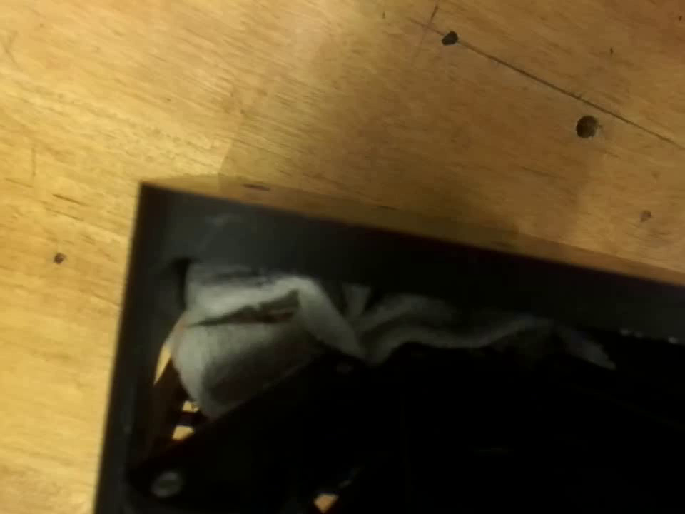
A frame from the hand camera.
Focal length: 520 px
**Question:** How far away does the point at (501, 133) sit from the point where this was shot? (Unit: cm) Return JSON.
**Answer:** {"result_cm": 21.9}

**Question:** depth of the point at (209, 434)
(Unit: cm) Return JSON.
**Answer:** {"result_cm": 9.6}

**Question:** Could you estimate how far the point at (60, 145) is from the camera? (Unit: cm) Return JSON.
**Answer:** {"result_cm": 19.8}

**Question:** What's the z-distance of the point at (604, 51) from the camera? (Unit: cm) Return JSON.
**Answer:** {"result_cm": 21.9}

